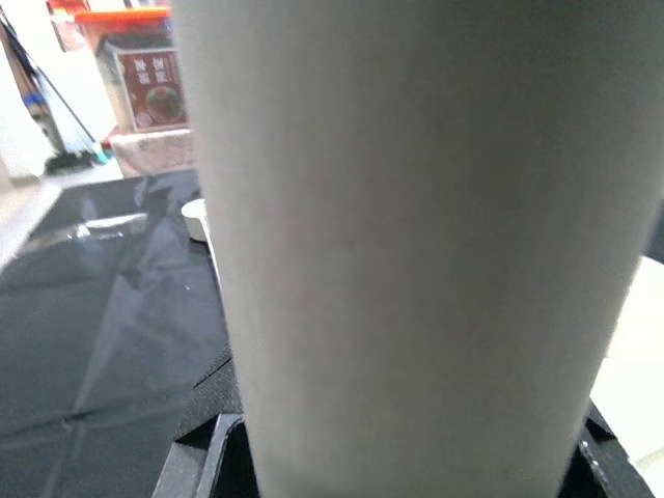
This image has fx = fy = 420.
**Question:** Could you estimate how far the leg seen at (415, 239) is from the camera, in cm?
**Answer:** ~4.1 cm

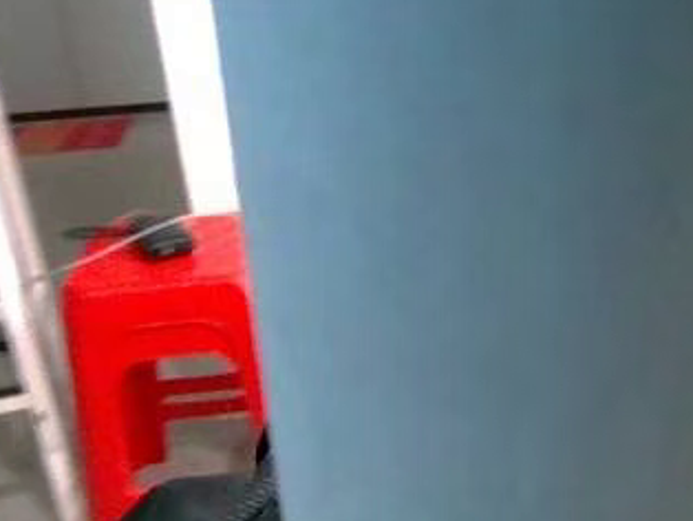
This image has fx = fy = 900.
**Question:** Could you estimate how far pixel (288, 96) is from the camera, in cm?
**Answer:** ~4.6 cm

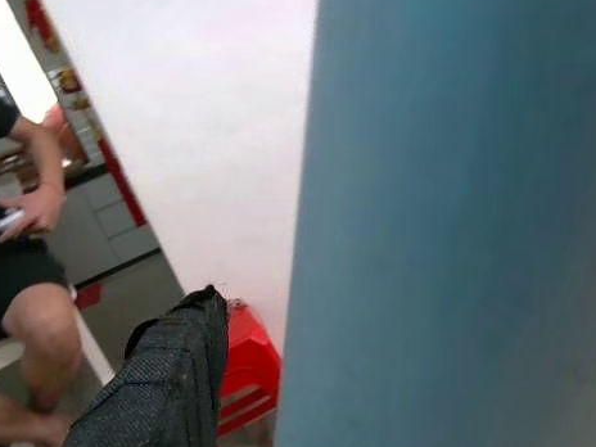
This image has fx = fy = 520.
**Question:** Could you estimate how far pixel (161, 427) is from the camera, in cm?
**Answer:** ~6.4 cm

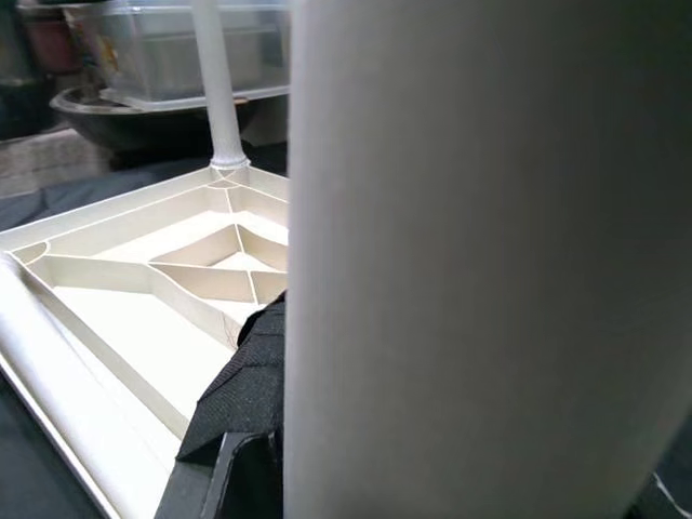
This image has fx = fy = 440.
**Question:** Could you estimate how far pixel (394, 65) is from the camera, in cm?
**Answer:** ~3.9 cm

